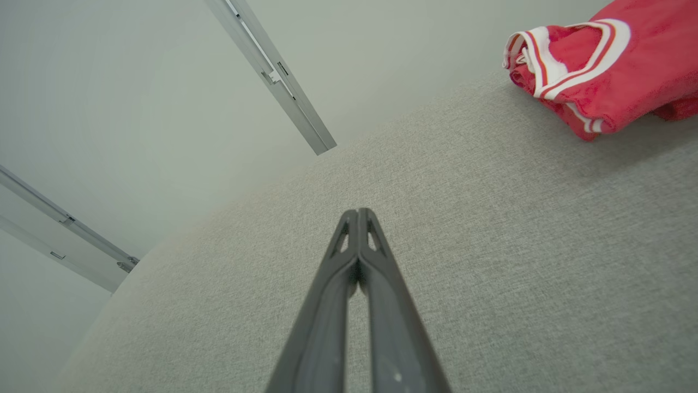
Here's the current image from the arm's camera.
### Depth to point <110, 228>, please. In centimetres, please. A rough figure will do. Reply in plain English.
The photo places point <110, 228> at a depth of 104 cm.

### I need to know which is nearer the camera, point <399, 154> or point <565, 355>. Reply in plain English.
Measured from the camera, the closer of point <399, 154> and point <565, 355> is point <565, 355>.

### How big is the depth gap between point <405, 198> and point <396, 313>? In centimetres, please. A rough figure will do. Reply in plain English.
Measured from the camera, point <405, 198> sits behind point <396, 313> by 19 cm.

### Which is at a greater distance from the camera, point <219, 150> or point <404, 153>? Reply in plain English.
Of point <219, 150> and point <404, 153>, the more remote from the camera is point <219, 150>.

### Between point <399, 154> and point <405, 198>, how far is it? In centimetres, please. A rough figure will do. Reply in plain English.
The real-world distance between point <405, 198> and point <399, 154> is approximately 8 cm.

